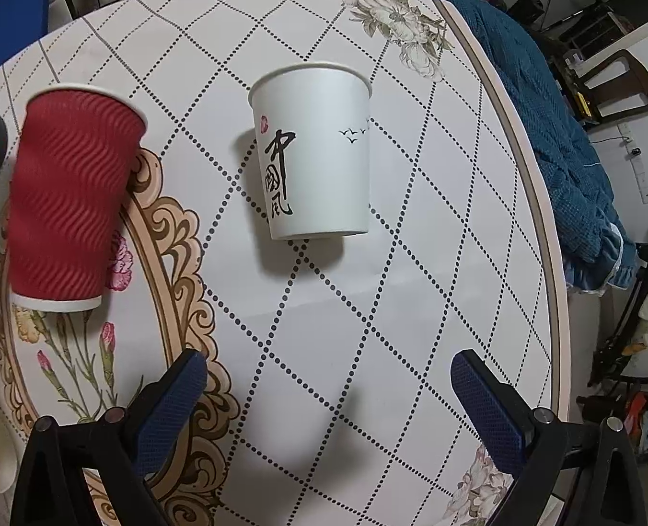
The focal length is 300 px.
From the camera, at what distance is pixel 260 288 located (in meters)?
0.17

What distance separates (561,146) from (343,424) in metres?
1.17

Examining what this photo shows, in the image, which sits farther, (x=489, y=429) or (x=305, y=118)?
(x=305, y=118)

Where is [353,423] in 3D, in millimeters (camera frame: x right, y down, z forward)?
(20, 107, 177)

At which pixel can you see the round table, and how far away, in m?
(426,277), 0.201 m

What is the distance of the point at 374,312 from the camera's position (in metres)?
0.19

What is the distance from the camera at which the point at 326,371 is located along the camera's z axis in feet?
0.58

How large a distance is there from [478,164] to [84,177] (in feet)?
0.93

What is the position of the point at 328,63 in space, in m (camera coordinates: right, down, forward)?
(0.002, -0.098, 0.121)

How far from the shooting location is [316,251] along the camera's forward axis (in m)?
0.18

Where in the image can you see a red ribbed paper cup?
[67, 200]

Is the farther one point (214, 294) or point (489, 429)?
point (214, 294)

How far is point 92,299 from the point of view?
114 millimetres

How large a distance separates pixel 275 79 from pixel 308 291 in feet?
0.40

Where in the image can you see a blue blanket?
(561, 133)

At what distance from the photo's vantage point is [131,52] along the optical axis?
0.16m

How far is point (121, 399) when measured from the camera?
14.2cm

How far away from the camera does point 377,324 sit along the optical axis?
0.19 metres

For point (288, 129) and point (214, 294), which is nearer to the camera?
point (288, 129)

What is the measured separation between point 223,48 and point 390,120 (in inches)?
5.90
